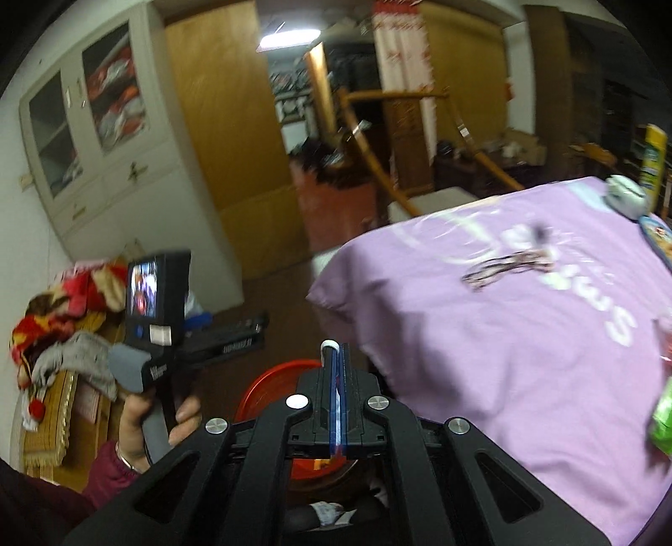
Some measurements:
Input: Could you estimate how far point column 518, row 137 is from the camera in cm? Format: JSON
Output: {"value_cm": 161.9}
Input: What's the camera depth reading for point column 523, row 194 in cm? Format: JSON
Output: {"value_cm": 39.2}
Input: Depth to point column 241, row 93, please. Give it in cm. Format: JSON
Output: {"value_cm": 106.0}
